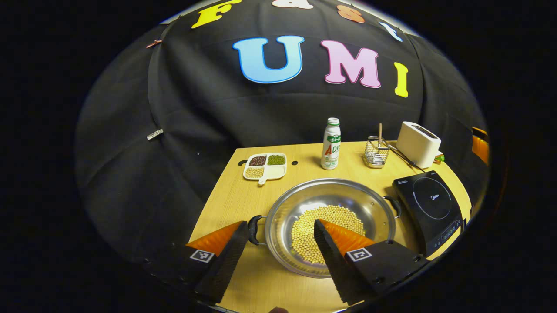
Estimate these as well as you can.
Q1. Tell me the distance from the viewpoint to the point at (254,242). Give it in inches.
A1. 10.0

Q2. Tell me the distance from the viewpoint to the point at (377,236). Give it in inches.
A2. 8.1

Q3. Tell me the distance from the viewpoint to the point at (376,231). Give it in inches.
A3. 8.6

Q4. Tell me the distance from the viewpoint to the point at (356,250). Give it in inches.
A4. 2.5

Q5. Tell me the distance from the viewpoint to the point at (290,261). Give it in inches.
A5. 7.9

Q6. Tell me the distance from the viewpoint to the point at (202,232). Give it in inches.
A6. 11.9

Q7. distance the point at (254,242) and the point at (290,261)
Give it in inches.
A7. 3.8

